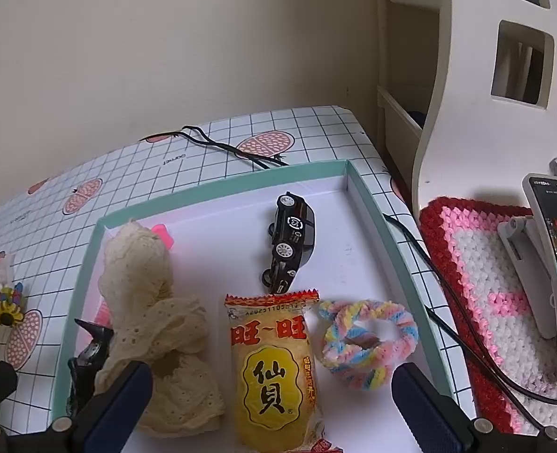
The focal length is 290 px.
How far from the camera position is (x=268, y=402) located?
0.11 meters

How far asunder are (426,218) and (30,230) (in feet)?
1.64

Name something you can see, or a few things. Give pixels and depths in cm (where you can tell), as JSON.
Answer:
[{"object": "crocheted mat", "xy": [495, 305], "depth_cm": 17.0}, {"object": "teal-rimmed white tray", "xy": [382, 228], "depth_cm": 18.3}, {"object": "stand", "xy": [532, 284]}]

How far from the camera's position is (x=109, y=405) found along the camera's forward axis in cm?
6.3

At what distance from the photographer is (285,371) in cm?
12.5

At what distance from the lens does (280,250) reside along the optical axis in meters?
0.17

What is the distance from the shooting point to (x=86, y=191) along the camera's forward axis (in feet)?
1.13

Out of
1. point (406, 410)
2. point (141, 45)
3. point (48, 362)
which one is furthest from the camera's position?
point (141, 45)

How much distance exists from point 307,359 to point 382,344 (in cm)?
3.8

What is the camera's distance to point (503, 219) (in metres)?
0.21

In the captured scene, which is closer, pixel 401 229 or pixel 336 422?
pixel 336 422

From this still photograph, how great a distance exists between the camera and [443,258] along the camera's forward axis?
0.664 ft

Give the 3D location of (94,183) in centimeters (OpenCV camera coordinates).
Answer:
(-26.0, -7.2, 35.3)

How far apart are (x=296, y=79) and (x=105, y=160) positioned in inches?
12.92

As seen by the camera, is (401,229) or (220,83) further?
(220,83)

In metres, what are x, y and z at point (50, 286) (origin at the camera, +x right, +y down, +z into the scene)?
(-0.238, 0.050, 0.228)

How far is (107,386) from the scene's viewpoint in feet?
0.34

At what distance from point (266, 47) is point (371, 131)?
0.24 meters
